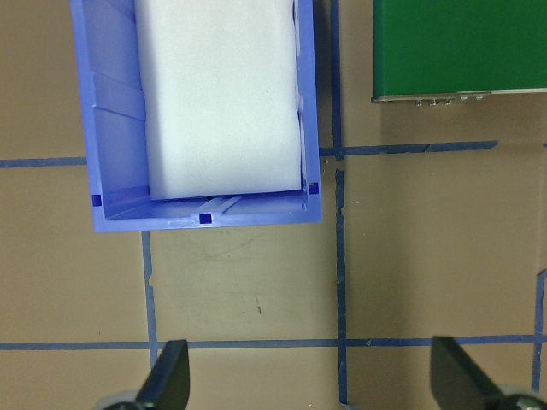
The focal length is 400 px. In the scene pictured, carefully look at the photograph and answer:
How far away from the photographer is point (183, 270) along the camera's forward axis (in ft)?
1.619

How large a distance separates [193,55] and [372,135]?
21.9 centimetres

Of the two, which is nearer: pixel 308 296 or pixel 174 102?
pixel 174 102

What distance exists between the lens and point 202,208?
381 mm

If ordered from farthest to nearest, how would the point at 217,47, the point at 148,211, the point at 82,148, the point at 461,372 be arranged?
the point at 82,148 → the point at 217,47 → the point at 148,211 → the point at 461,372

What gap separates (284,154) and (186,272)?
0.194 meters

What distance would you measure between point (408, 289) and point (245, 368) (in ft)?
0.747

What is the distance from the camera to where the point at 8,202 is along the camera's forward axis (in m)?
0.496

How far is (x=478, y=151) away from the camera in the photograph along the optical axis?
0.455 meters

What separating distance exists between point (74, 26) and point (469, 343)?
1.771ft

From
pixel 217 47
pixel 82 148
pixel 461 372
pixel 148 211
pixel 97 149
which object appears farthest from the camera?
pixel 82 148

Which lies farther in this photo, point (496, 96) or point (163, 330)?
point (163, 330)

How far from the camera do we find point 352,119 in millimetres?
459

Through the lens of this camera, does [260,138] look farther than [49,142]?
No

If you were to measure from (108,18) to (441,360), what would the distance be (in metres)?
0.395

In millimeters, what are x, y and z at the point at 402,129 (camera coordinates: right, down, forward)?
(145, -88, 457)

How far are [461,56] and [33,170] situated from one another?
499mm

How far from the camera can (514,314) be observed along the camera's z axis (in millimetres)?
477

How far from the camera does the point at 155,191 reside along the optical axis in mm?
445

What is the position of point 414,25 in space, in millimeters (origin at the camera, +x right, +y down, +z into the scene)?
(131, -172, 377)

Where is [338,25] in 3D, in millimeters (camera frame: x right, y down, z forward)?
(70, -204, 447)

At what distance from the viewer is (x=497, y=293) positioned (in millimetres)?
474

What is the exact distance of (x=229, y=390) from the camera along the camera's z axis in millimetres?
510
